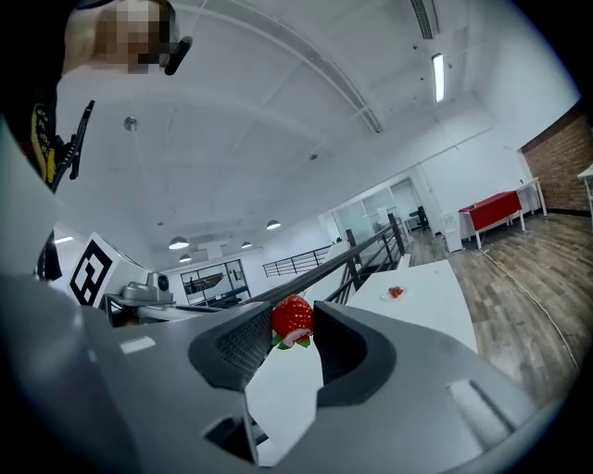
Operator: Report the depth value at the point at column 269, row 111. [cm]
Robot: Approximately 186.0 centimetres.
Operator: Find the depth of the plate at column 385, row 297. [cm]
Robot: Approximately 58.4 centimetres.
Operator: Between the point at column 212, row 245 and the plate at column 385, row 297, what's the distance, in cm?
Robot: Approximately 603.6 centimetres.
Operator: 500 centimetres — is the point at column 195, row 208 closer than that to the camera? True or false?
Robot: True.
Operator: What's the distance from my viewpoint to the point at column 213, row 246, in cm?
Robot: Approximately 524.7 centimetres.
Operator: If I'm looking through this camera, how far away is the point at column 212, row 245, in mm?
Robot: Approximately 5233 millimetres.
